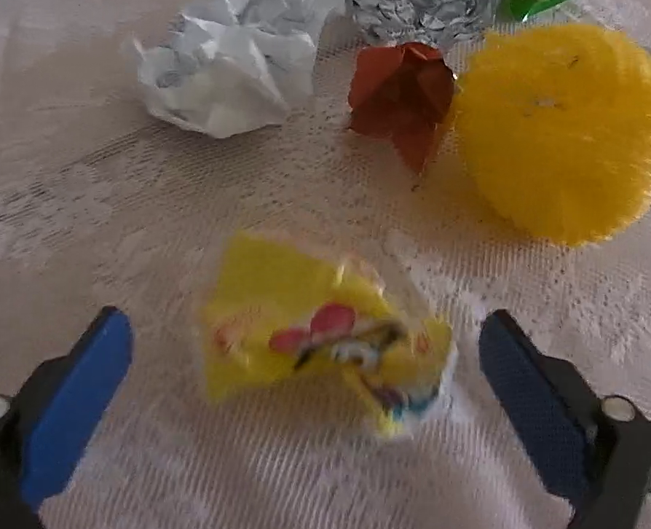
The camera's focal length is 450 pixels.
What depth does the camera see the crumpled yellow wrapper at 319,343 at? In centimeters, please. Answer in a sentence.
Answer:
The distance from the camera to the crumpled yellow wrapper at 319,343 comes out to 10.9 centimetres.
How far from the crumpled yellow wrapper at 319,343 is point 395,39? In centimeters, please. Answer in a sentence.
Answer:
In the real scene, point 395,39 and the crumpled yellow wrapper at 319,343 are separated by 14.4 centimetres, point to point.
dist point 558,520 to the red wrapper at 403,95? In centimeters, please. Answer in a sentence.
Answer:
The distance from point 558,520 to the red wrapper at 403,95 is 16.5 centimetres.
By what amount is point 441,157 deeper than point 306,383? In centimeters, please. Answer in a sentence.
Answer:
In this image, point 441,157 is behind point 306,383 by roughly 2.8 centimetres.
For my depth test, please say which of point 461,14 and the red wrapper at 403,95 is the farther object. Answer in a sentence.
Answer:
In terms of distance to the camera, between point 461,14 and the red wrapper at 403,95 the larger belongs to point 461,14.
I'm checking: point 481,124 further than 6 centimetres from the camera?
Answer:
Yes
